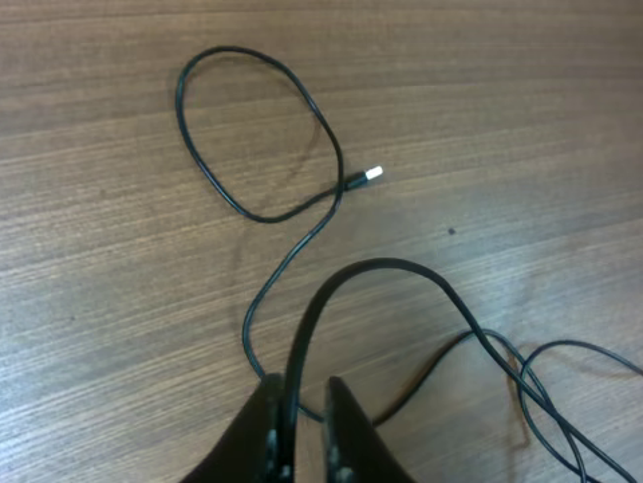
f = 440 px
Find the distance between pixel (421,285) and the camera. [centimeters]
Answer: 29.3
Need depth of pixel (464,408) from the camera. [centimeters]
Answer: 28.5
Could you figure out which of pixel (303,105) and pixel (93,328) is farther away?
Answer: pixel (303,105)
is the camera less than 20 centimeters away from pixel (378,269)
Answer: No
